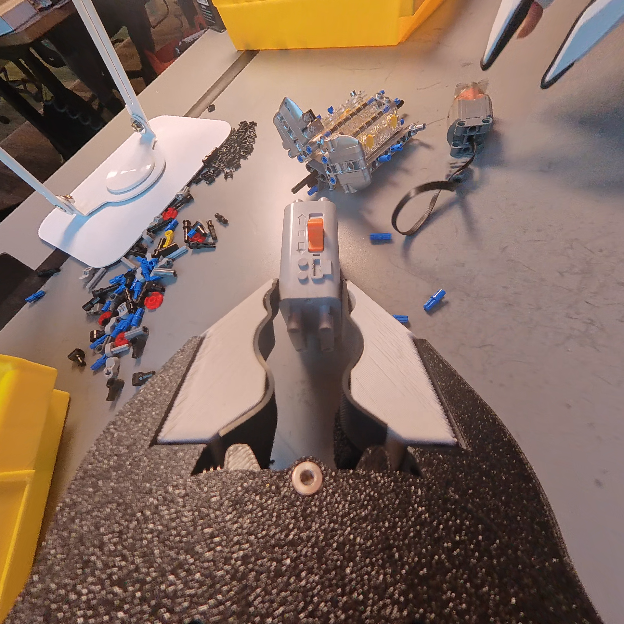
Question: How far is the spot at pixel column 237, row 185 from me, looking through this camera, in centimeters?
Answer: 27 cm, roughly.

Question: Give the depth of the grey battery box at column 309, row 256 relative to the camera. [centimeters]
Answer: 14 cm, roughly.

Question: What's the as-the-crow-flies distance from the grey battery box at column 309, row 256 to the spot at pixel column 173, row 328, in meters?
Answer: I get 0.14 m.

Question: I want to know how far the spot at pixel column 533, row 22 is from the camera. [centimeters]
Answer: The spot at pixel column 533, row 22 sits about 18 cm away.

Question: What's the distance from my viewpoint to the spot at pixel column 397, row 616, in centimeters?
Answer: Approximately 4 cm.

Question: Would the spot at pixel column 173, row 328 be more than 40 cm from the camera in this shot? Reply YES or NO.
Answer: NO.

